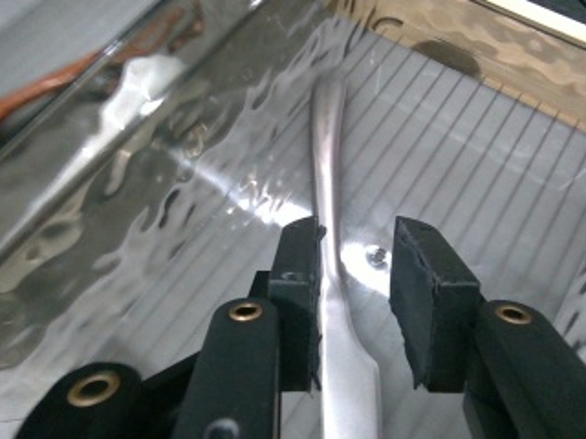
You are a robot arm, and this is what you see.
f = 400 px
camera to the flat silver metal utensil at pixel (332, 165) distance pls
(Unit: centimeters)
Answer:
18.5 cm
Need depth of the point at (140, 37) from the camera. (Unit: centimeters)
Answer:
13.3 cm
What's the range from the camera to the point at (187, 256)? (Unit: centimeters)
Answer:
17.8 cm
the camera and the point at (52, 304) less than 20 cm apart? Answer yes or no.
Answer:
yes
